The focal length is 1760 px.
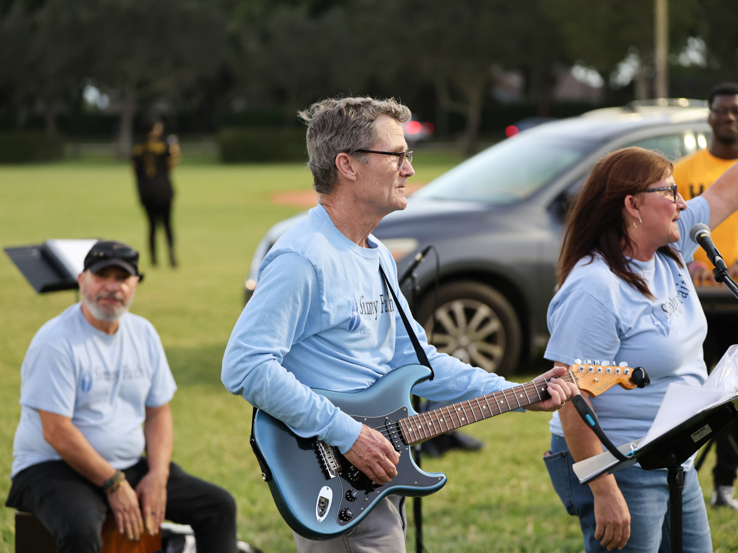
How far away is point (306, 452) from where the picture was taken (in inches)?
205

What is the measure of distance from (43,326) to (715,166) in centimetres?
417

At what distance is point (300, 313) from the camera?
508 centimetres

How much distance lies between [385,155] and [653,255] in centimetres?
128

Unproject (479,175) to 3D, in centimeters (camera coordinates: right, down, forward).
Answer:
(97, -88, 1538)

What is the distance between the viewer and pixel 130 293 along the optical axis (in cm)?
801

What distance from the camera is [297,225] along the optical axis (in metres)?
5.30

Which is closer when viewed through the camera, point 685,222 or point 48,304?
point 685,222

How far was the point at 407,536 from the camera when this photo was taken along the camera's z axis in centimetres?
926

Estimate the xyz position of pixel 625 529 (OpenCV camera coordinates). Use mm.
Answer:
(817, 805, 5590)

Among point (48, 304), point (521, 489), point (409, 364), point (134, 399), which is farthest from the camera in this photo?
point (48, 304)

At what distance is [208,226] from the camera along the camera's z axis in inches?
1575

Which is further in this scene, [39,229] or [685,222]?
[39,229]

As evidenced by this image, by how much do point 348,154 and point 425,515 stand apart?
15.4 feet

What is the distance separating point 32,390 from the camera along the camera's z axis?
7.48 m

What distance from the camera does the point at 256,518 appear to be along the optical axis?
959 cm

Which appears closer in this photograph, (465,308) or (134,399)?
(134,399)

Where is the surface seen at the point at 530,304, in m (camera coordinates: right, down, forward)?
(1.27, 0.22, 13.87)

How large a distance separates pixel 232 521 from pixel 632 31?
67.4 meters

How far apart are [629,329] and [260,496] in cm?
481

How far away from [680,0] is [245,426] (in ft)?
121

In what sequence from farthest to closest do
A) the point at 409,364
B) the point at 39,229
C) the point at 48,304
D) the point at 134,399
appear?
the point at 39,229 > the point at 48,304 > the point at 134,399 > the point at 409,364

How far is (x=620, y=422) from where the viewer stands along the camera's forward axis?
583cm
